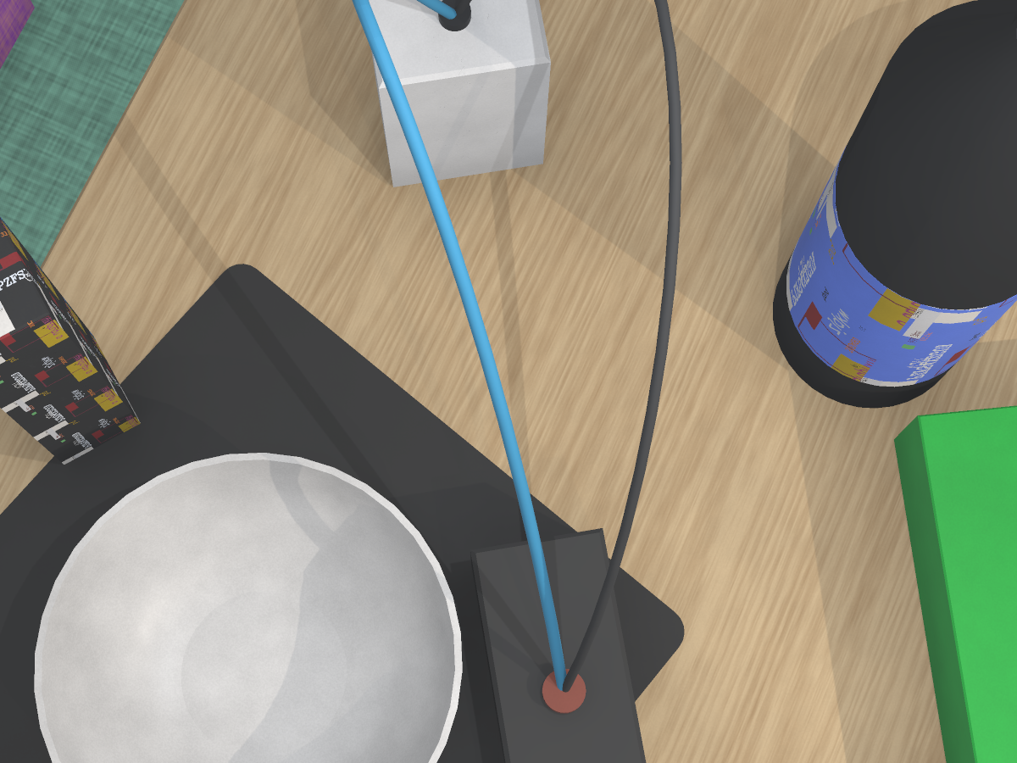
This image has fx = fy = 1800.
Please report the distance between the lens and the bowl at pixel (249, 625). Reply in plain English. Answer: Looks like 78.6 cm.
Length of the straight line joining the bowl at pixel (249, 625) and the spot at (890, 321)? Reply in plain English. Answer: ~30.5 cm
Which is the more distant of the spot at (903, 114) and the spot at (582, 440)? Reply in plain English. Answer: That's the spot at (582, 440).
Can you tell how far the spot at (921, 385) is from the camera? Reply in plain English. Answer: Estimated at 78.8 cm.
